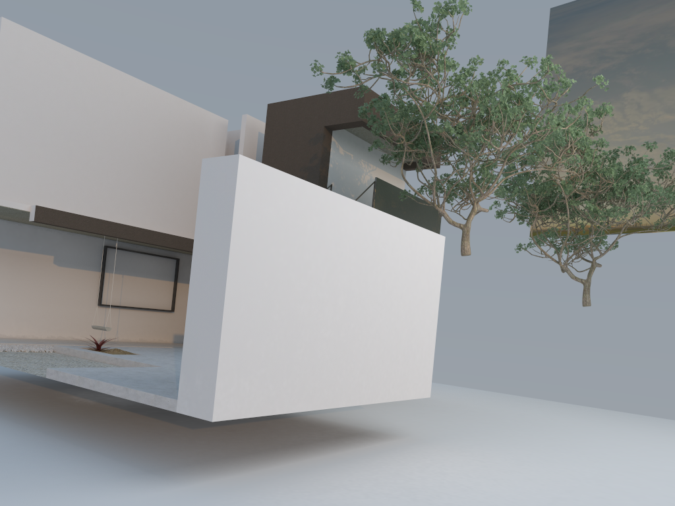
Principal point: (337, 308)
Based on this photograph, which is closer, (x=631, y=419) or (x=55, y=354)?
(x=55, y=354)

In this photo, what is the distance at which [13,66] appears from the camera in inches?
422

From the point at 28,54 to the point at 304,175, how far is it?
5.70m

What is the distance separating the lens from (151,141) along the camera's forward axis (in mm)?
13209

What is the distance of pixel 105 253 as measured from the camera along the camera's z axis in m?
12.4

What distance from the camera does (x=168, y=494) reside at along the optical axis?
4991 millimetres

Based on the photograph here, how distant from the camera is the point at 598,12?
2106cm

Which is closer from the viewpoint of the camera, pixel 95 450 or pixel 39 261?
pixel 95 450

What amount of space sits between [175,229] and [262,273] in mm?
9147

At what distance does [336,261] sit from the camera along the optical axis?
6390 millimetres

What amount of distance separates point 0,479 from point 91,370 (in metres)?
2.05

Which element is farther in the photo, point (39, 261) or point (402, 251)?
point (39, 261)

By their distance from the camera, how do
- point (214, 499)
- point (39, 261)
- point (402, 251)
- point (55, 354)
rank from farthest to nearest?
1. point (39, 261)
2. point (55, 354)
3. point (402, 251)
4. point (214, 499)

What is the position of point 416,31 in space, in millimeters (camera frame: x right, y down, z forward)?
(1075, -3747, 7877)

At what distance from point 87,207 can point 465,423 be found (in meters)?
8.71

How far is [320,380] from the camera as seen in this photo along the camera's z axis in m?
6.30

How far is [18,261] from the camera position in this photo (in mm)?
11006

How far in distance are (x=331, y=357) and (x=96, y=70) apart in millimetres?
9227

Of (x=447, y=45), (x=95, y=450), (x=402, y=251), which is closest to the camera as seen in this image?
(x=95, y=450)

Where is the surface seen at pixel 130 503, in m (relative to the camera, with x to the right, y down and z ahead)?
(-1.67, 1.57, 4.69)

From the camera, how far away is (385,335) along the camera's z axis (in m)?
7.35

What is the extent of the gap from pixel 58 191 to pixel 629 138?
17.9m

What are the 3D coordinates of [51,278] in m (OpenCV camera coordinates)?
(-5.68, -0.59, 11.54)
